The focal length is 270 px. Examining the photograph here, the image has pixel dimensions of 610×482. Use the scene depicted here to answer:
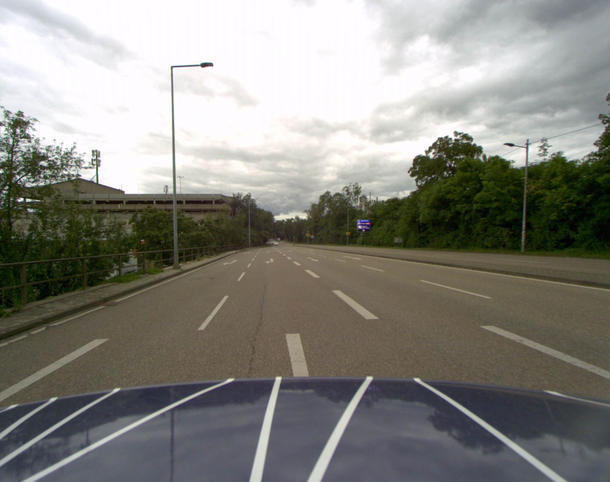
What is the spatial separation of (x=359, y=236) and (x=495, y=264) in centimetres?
4291

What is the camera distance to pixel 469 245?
88.3ft

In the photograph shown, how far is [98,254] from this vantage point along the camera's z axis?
32.0 feet

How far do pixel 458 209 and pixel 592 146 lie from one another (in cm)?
887

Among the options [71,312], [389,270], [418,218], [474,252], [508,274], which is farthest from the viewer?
[418,218]

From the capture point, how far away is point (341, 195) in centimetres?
7310

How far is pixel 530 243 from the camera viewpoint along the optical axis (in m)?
21.5

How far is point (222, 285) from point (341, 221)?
59241 mm

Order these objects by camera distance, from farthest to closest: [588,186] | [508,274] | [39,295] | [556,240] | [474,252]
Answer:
[474,252] > [556,240] > [588,186] > [508,274] > [39,295]

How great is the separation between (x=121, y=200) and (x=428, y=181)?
242 feet

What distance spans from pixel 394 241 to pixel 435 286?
3222 cm

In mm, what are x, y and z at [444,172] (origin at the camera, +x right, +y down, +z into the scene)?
(15296, -7565, 31758)

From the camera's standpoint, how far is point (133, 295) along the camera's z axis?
8.54m

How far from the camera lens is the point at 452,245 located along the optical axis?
29.3m

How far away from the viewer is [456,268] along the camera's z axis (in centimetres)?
1339

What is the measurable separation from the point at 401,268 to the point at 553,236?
40.4ft

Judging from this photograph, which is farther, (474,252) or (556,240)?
(474,252)

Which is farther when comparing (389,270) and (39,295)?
(389,270)

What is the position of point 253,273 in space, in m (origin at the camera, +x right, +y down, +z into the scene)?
(-2.73, 1.70, 13.84)

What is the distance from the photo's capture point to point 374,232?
50.9 meters

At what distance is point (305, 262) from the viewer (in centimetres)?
2026

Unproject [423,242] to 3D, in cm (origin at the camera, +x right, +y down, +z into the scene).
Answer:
(1401, 21, 3396)

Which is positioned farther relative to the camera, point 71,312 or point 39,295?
point 39,295
